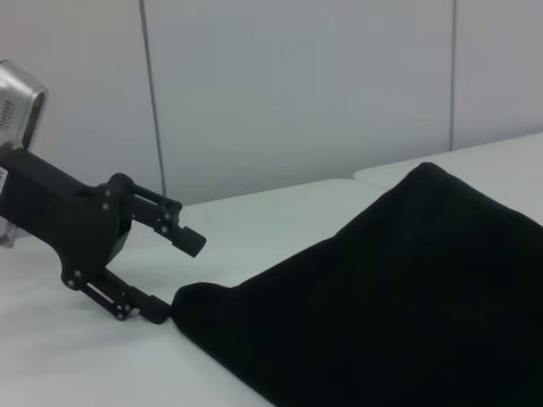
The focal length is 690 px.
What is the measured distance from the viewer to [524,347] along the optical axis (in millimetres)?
413

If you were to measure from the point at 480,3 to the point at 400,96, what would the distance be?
155 millimetres

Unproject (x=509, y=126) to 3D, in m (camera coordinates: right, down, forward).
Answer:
(0.333, -0.107, 0.993)

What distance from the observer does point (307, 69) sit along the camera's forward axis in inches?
33.65

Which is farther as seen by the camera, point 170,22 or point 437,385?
point 170,22

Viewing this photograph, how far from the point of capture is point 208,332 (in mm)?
455

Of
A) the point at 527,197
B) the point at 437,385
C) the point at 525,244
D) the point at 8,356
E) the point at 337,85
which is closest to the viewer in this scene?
the point at 437,385

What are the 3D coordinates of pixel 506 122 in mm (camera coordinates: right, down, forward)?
(326, -113, 987)

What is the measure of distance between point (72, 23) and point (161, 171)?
19.3cm

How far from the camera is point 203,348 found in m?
0.446

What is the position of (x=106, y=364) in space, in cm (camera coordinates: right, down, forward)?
(-10.6, 10.4, 43.8)

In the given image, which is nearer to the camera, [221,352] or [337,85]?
[221,352]

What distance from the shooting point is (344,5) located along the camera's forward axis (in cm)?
84.7

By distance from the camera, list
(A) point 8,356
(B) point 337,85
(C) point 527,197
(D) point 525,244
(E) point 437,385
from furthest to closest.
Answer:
(B) point 337,85, (C) point 527,197, (D) point 525,244, (A) point 8,356, (E) point 437,385

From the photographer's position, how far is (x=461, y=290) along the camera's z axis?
49.5 centimetres

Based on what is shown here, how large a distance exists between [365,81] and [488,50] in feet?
0.599

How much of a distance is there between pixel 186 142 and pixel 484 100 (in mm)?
421

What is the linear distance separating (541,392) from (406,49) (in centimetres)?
60.7

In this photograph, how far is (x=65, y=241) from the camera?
47.1 cm

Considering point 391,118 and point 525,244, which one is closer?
point 525,244

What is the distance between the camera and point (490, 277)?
515 mm

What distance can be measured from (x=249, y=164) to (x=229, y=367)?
1.543 ft

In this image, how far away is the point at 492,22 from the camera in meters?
0.930
